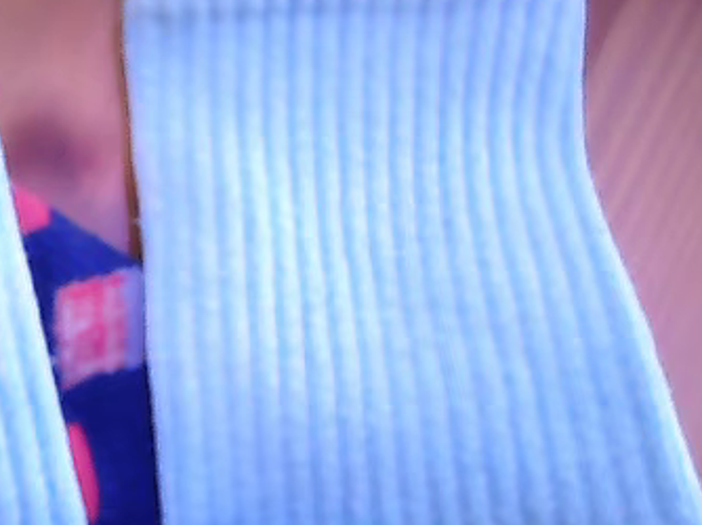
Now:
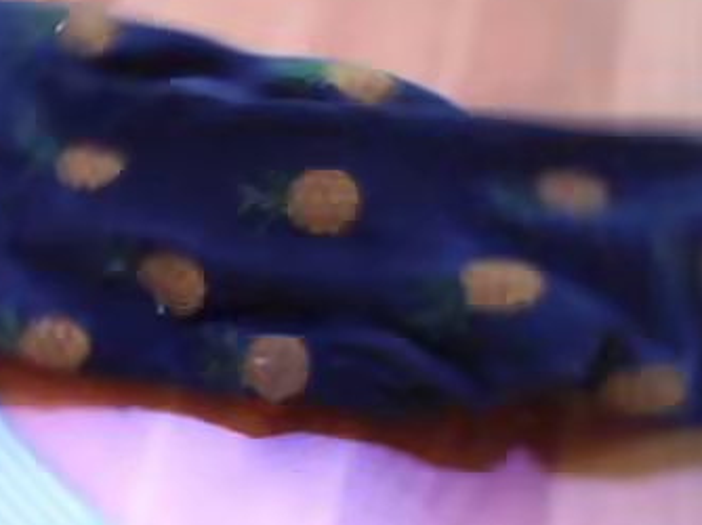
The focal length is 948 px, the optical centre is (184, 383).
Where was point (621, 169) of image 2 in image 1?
out of view
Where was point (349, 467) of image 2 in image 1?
out of view
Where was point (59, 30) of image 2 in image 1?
out of view
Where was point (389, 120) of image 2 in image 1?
out of view
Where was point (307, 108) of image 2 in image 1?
out of view
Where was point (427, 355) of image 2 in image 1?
out of view
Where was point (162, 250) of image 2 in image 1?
out of view
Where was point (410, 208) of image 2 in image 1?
out of view
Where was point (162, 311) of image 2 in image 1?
out of view
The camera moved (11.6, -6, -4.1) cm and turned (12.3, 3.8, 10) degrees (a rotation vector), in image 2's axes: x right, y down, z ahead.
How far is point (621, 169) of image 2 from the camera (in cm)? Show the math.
In image 1: out of view, so can't triangulate
Estimated depth ≈ 21.7 cm
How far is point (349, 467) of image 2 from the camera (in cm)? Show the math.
In image 1: out of view, so can't triangulate
Estimated depth ≈ 21.8 cm
